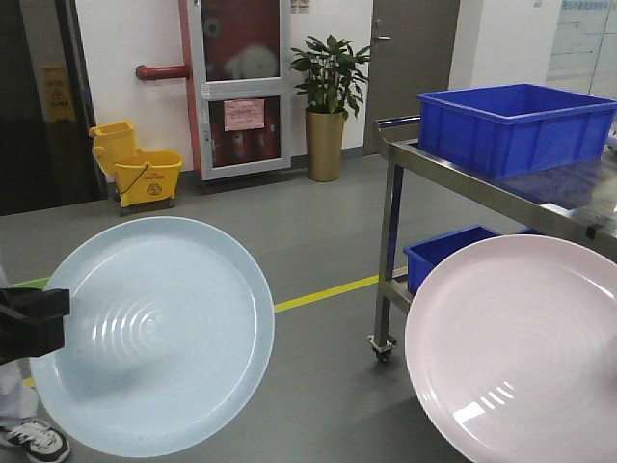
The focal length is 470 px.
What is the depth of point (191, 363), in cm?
38.1
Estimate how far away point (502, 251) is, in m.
0.406
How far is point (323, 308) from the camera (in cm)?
219.6
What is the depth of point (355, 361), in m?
1.905
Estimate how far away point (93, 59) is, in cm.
302.5
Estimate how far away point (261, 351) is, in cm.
38.9
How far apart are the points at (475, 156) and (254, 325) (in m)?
1.084
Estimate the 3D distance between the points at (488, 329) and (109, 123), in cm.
330.0
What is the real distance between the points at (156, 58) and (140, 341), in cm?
319.0
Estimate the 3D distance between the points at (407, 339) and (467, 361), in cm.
5.0
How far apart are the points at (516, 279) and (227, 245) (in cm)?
24.7
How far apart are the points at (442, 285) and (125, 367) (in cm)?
26.9
